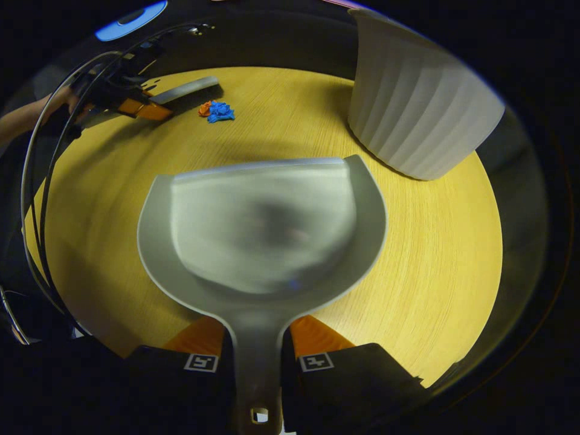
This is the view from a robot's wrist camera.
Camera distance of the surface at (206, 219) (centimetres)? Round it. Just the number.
16
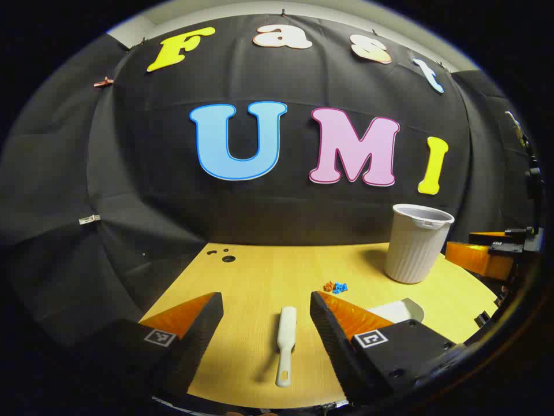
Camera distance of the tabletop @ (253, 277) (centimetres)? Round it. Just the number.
57
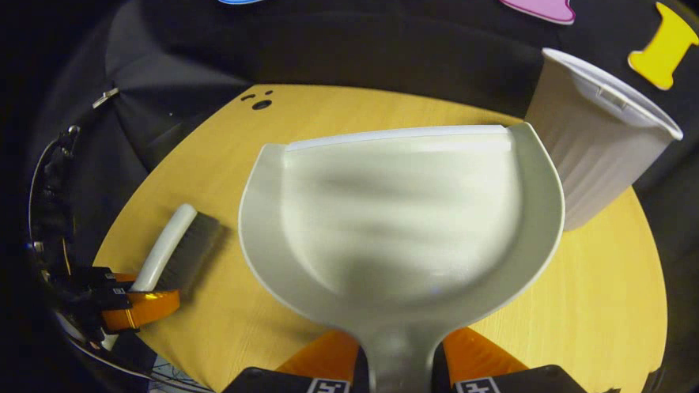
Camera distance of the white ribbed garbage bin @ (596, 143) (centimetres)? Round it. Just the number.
14
